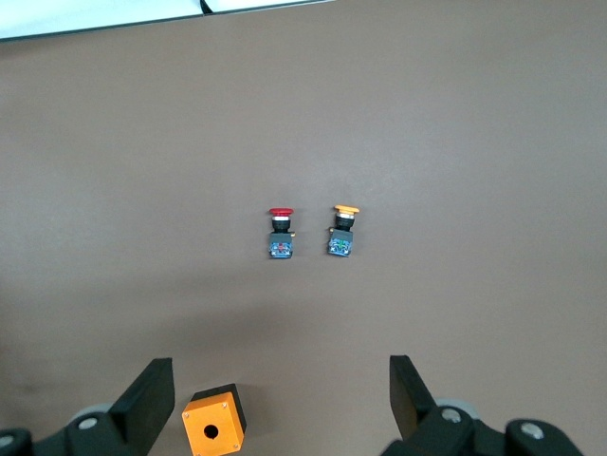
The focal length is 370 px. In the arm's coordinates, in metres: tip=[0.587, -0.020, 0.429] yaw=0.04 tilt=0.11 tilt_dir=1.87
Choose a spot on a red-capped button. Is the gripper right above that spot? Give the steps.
Red-capped button: at (277, 211)
Where the gripper would land: (304, 262)
Offset right in the picture ≈ -0.040 m
Offset up in the picture ≈ 0.082 m
Picture right, in the arm's axes = (cos(yaw), sin(yaw)) = (cos(0.04), sin(0.04)) = (0.999, 0.040)
Picture up, in the arm's axes = (-sin(yaw), cos(yaw)) = (-0.040, 0.999)
Move = offset right * picture right + offset up * picture up = -0.040 * (0.999, 0.040) + 0.082 * (-0.040, 0.999) = (-0.043, 0.080) m
New position = tip + move = (0.587, -0.020) + (-0.043, 0.080) = (0.544, 0.060) m
Length of the move = sqrt((-0.043)^2 + 0.080^2) = 0.091 m
Lined up (within 0.02 m)? 0.091 >= 0.02, so no
